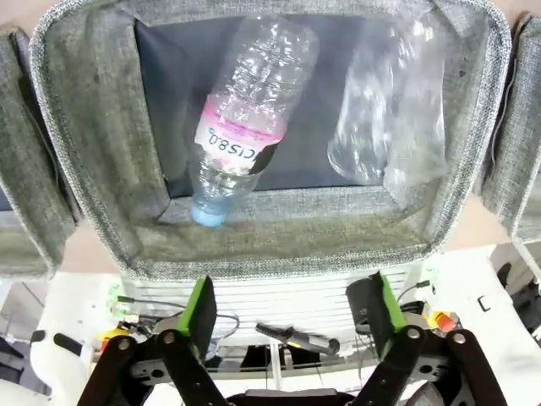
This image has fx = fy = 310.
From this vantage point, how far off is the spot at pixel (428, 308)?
It's roughly 672 millimeters from the lens.
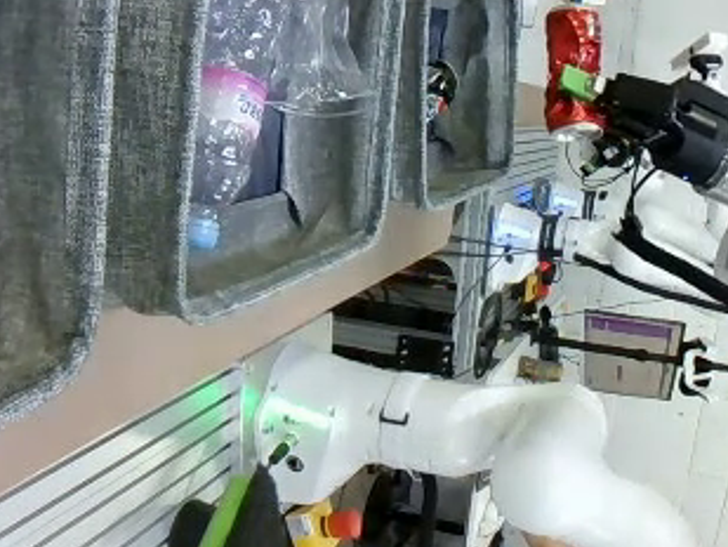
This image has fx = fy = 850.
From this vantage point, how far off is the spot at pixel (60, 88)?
It's roughly 325 millimeters from the lens.
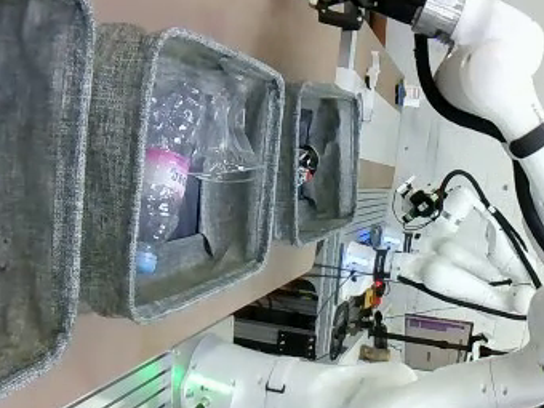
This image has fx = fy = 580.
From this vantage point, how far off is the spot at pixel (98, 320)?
It's roughly 498 millimeters from the lens.
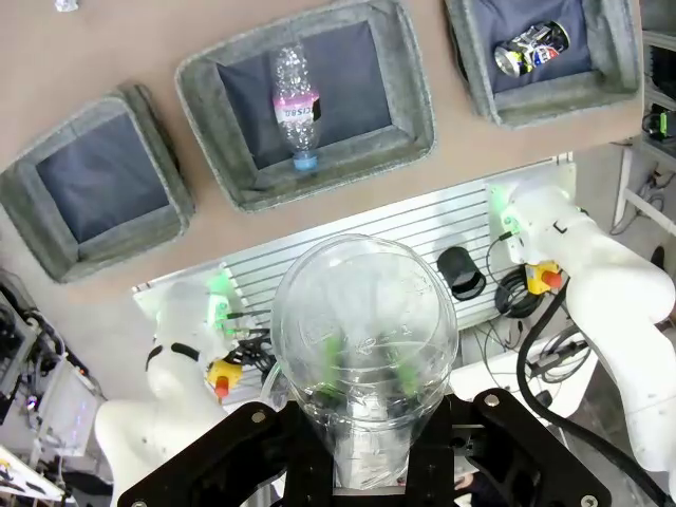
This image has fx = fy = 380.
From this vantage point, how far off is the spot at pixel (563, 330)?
It's roughly 927 millimeters from the lens.
